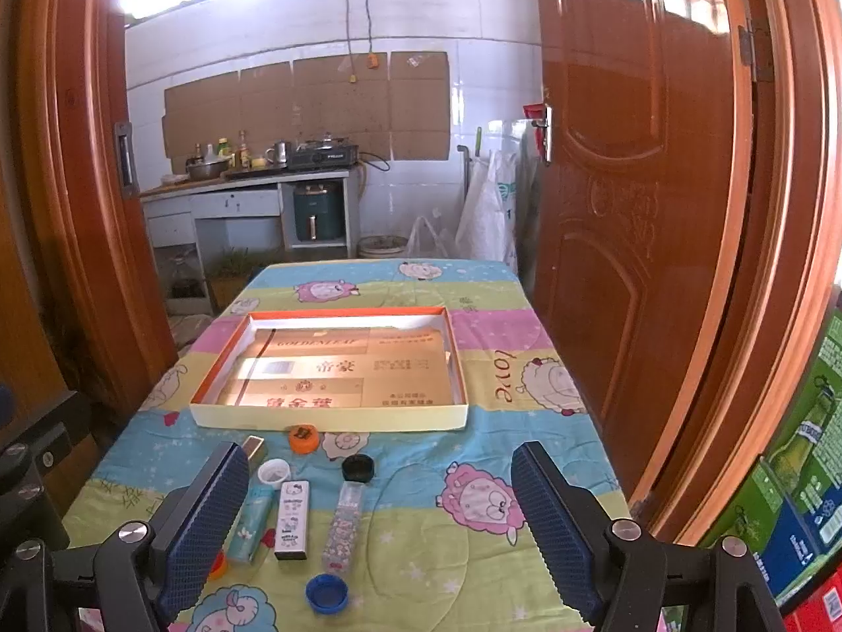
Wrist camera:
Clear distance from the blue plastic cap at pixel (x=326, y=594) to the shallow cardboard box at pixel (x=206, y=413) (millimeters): 171 millimeters
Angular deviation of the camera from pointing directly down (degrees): 63°
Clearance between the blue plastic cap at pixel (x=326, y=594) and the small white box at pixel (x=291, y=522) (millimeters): 28 millimeters
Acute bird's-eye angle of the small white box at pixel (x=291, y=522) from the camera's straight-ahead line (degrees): 12°
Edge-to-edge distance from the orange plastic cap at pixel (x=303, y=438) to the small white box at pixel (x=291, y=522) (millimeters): 48 millimeters
